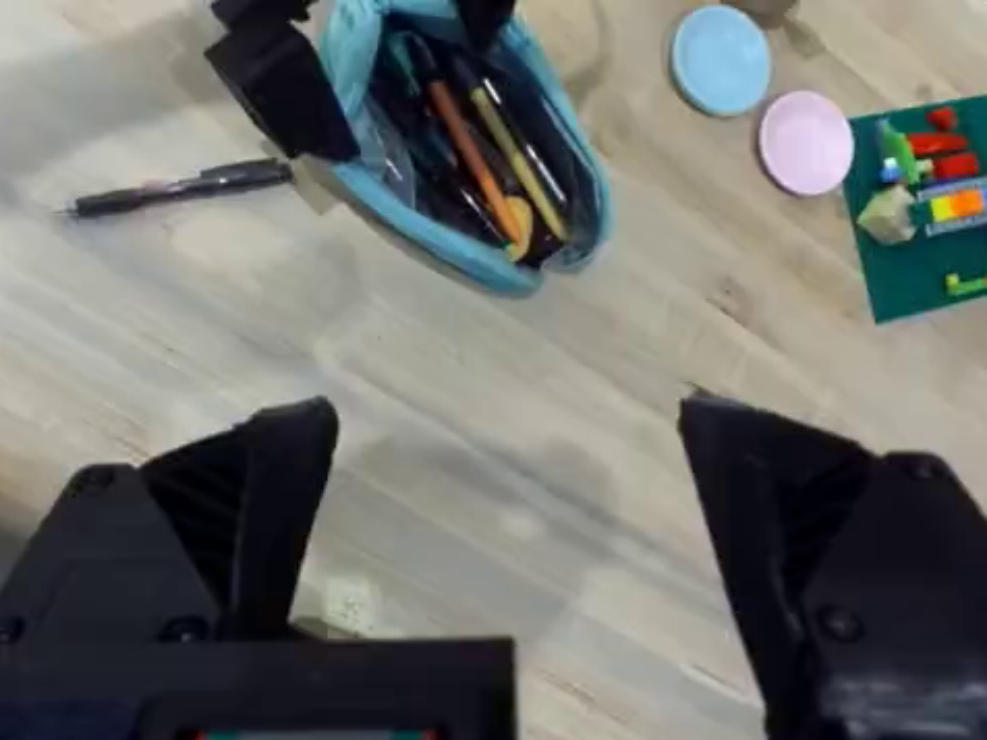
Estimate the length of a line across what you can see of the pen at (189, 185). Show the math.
Real size ≈ 13.3 cm
Endpoints: (66, 208), (289, 168)
Size in pixels = sqrt((289 - 66)^2 + (208 - 168)^2) = 227 px
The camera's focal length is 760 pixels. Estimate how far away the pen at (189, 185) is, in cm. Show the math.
Distance from the camera = focal length * real size / size in pixels = 760 * 13.3 / 227 = 44.5 cm
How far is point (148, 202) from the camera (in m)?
0.467
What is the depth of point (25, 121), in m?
0.458
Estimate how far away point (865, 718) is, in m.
0.100
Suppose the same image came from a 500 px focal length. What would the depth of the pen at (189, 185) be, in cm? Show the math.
Distance from the camera = focal length * real size / size in pixels = 500 * 13.3 / 227 = 29.3 cm
